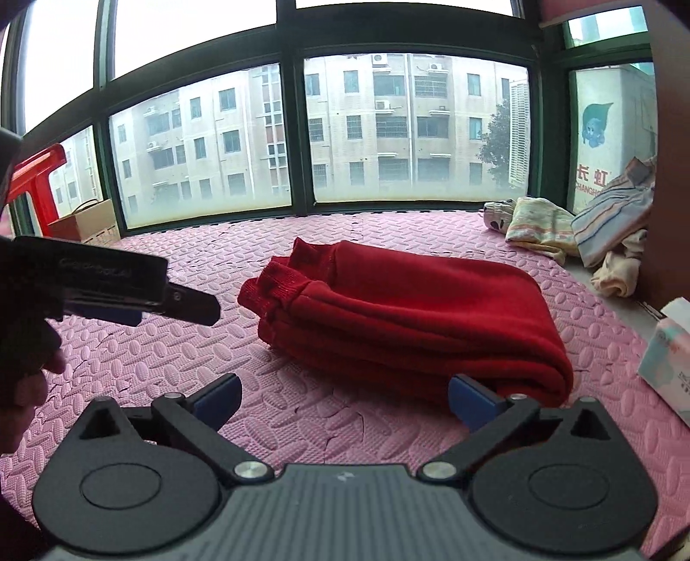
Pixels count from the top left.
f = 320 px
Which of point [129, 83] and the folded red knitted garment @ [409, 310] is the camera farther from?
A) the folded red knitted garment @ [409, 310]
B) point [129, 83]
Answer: B
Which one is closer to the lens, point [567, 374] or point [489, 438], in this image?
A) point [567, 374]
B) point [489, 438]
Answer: B
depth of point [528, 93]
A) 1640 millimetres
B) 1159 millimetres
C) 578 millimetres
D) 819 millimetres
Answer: C
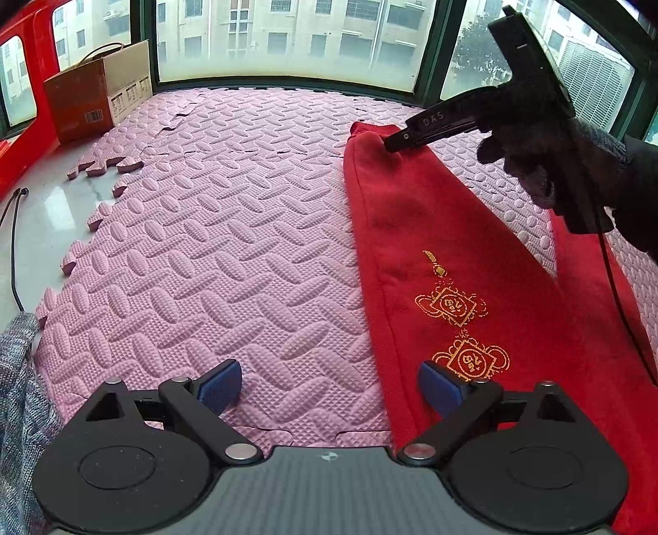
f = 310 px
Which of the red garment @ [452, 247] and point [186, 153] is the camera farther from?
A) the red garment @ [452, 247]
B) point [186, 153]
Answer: B
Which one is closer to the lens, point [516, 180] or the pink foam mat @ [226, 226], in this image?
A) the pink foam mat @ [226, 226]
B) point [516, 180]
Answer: A
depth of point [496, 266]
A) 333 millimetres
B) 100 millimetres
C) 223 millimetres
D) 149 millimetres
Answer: C
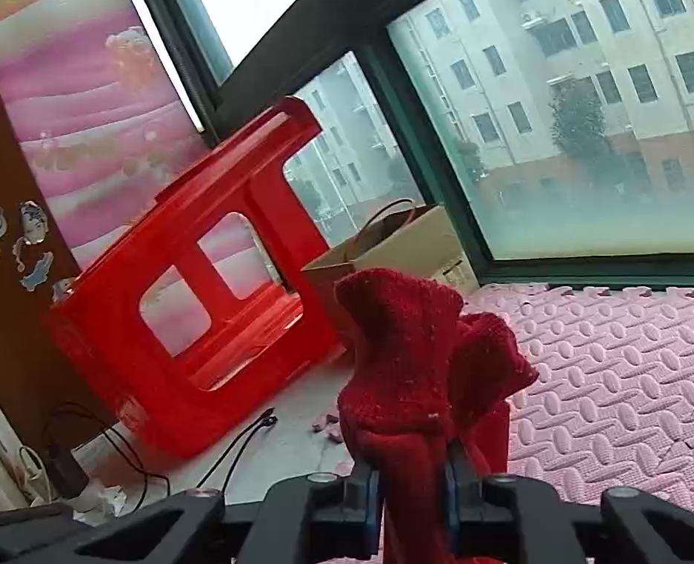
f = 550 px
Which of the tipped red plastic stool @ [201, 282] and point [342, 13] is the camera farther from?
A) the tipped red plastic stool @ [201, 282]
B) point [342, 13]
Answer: A
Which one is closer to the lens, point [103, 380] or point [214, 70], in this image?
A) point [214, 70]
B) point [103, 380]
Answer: B
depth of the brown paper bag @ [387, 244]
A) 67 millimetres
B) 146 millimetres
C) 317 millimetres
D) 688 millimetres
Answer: D
